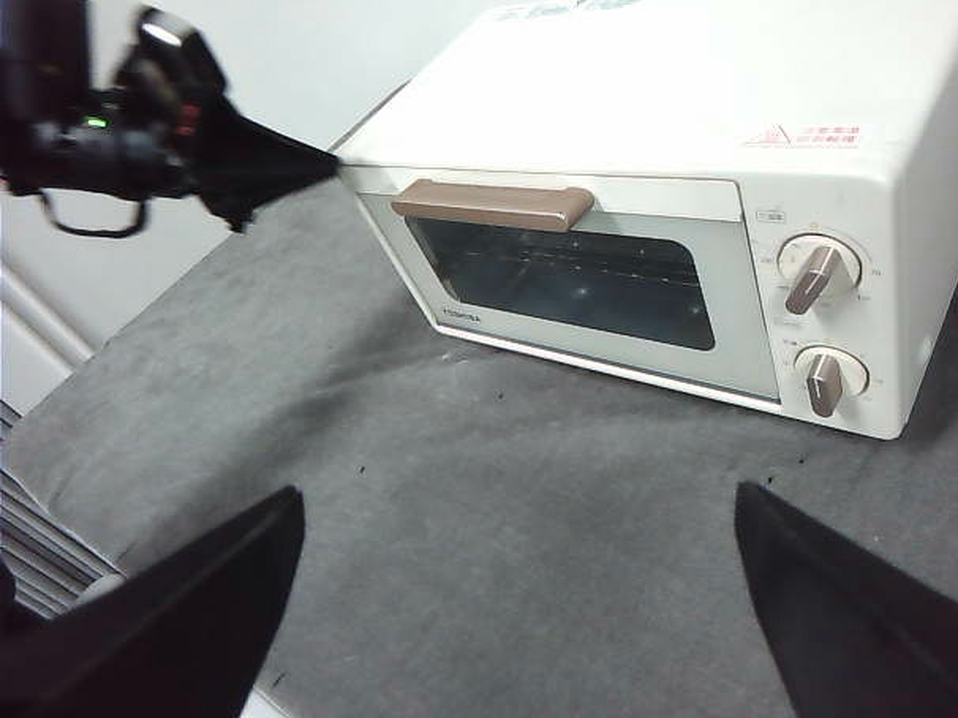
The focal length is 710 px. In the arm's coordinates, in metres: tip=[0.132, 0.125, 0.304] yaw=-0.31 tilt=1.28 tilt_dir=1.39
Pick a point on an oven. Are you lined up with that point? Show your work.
Oven: at (664, 100)
Spot straight below the gripper: below the image
Gap right in the image ≈ 0.054 m
Gap up in the image ≈ 0.301 m
Image right, in the arm's axes = (cos(yaw), sin(yaw)) = (cos(-0.31), sin(-0.31)) = (0.952, -0.305)
Image up, in the arm's axes = (-sin(yaw), cos(yaw)) = (0.305, 0.952)
Move = gap right * image right + gap up * image up = 0.054 * (0.952, -0.305) + 0.301 * (0.305, 0.952) = (0.143, 0.270) m
New position = tip + move = (0.132, 0.125) + (0.143, 0.270) = (0.275, 0.395) m
Length of the move = sqrt(0.143^2 + 0.270^2) = 0.306 m
Lined up (within 0.02 m)? 0.306 >= 0.02, so no
